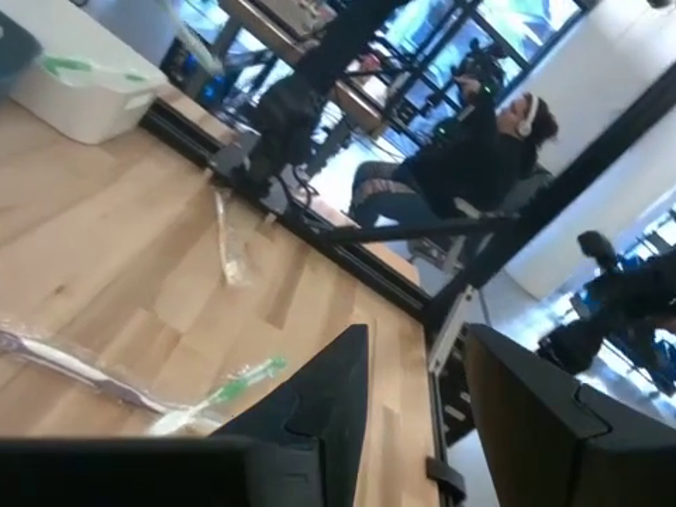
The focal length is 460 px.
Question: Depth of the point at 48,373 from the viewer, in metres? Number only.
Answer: 0.339

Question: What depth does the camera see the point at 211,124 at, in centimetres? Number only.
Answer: 79.7

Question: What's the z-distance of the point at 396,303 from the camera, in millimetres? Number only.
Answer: 750

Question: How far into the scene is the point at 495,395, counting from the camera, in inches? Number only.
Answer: 3.3

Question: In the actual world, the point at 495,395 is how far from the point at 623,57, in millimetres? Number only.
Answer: 4749

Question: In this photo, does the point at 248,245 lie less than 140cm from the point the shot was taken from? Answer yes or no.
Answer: Yes

